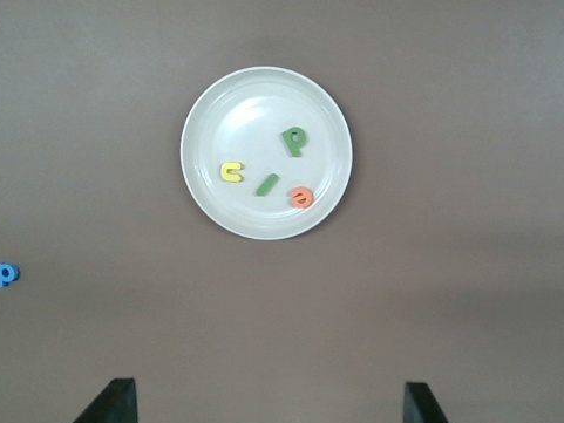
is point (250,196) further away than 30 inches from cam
No
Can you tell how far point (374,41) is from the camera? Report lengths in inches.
20.3 inches
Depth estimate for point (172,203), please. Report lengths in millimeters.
575 millimeters
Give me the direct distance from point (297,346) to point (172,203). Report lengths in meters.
0.245 meters
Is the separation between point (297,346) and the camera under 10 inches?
No
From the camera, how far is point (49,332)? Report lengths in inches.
24.7 inches
